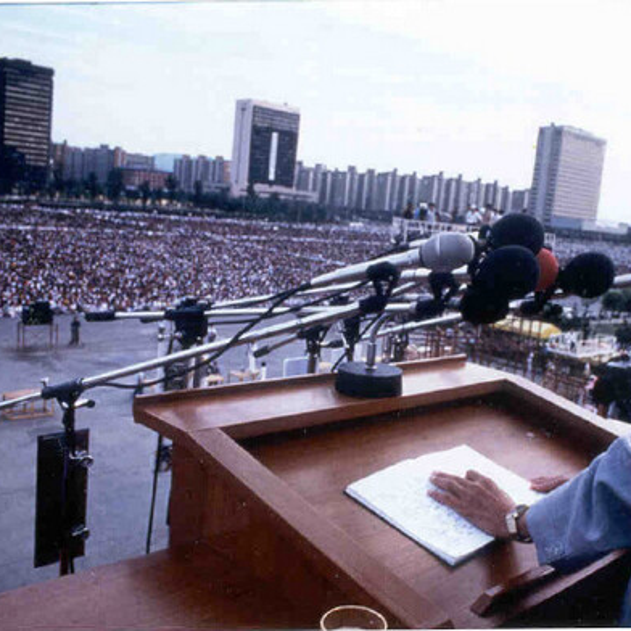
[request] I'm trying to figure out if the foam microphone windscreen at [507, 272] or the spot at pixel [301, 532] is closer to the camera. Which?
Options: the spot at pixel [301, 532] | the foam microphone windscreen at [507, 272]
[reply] the spot at pixel [301, 532]
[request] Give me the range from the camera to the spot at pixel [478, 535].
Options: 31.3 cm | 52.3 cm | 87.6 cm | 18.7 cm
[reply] 87.6 cm
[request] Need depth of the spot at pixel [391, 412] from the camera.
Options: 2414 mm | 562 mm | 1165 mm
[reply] 1165 mm
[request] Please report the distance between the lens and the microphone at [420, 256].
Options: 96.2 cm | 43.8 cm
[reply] 96.2 cm
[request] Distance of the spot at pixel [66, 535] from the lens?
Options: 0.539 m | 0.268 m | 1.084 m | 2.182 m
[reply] 1.084 m
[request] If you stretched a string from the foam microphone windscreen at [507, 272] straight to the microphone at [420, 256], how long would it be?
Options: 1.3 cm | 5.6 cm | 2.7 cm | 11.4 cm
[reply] 11.4 cm
